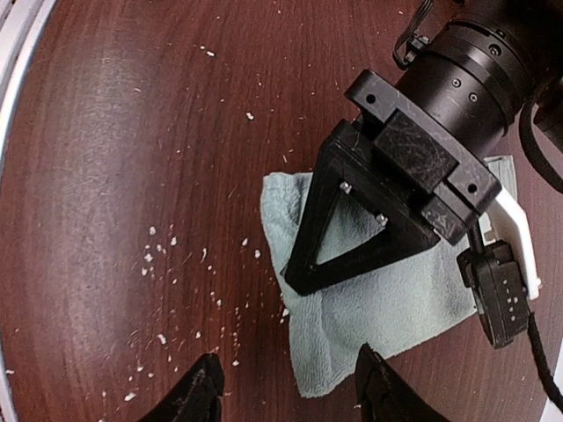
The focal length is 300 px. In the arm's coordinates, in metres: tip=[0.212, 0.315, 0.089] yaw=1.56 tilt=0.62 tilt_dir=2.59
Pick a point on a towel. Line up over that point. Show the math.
Towel: pixel (396, 307)
Spot straight below the gripper: (244, 317)
Error right in the image ≈ 0.102 m
Error up in the image ≈ -0.004 m
Image right, in the arm's axes = (cos(yaw), sin(yaw)) = (cos(1.56), sin(1.56)) = (0.011, 1.000)
Image up, in the arm's axes = (-sin(yaw), cos(yaw)) = (-1.000, 0.011)
Move = error right * image right + error up * image up = 0.102 * (0.011, 1.000) + (-0.004) * (-1.000, 0.011) = (0.005, 0.102) m
Target = tip + move = (0.212, 0.315) + (0.005, 0.102) = (0.217, 0.417) m
Distance to move = sqrt(0.005^2 + 0.102^2) = 0.102 m
Already lined up (within 0.02 m)? 0.102 >= 0.02, so no
